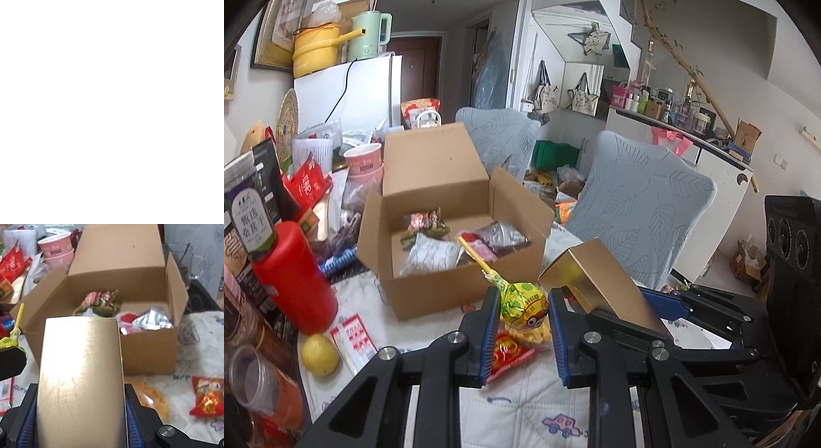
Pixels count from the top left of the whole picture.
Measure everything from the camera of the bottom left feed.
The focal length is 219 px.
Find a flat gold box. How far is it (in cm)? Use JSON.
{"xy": [81, 401], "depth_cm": 10.1}
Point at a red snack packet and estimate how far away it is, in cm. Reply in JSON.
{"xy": [208, 396], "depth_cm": 23.0}
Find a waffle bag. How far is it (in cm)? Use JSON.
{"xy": [152, 398], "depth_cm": 24.6}
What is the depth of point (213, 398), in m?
0.23
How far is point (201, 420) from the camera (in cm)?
23.1
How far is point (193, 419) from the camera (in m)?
0.24
